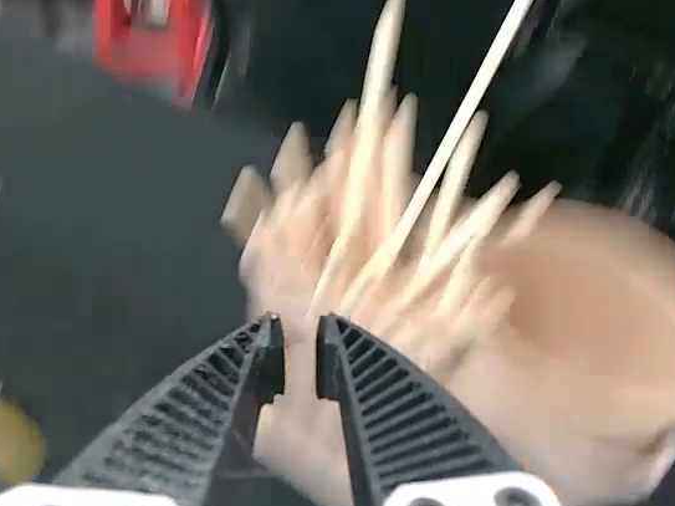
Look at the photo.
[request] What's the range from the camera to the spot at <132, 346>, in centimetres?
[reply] 32.1 centimetres
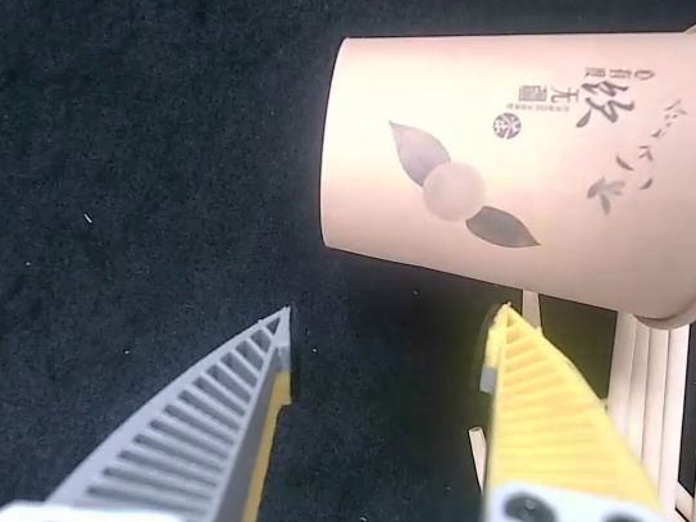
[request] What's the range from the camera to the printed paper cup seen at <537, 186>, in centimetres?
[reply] 11.6 centimetres
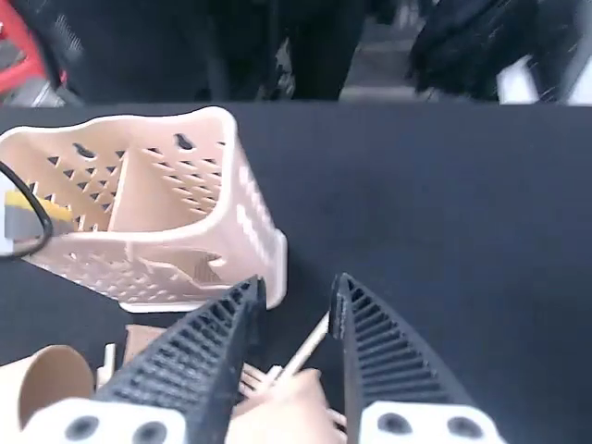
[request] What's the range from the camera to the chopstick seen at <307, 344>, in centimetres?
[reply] 31.4 centimetres
